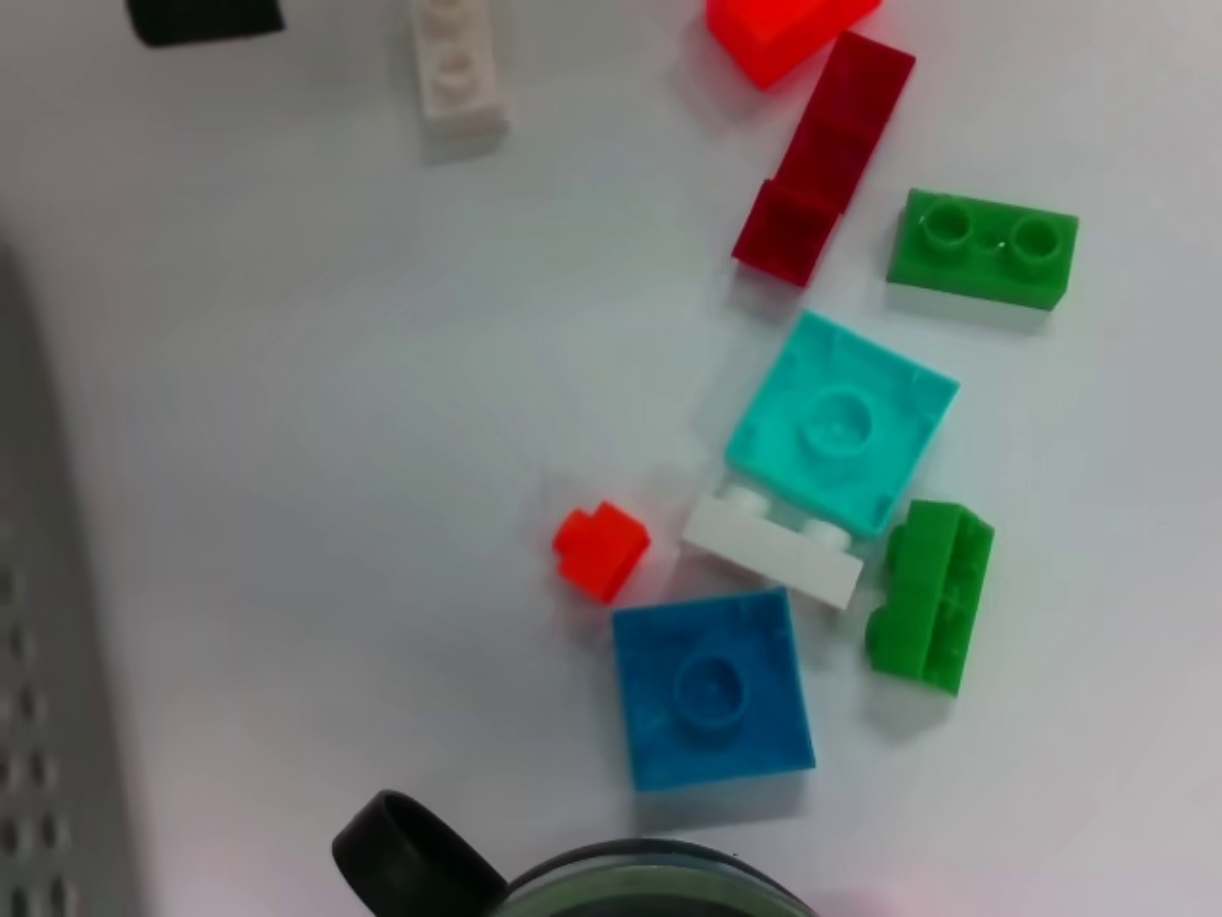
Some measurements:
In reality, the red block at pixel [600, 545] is 1.5 centimetres wide.
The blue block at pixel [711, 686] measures 3.1 centimetres across.
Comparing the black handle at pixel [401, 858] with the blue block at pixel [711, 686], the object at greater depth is the blue block.
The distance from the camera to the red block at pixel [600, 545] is 21.0 centimetres.
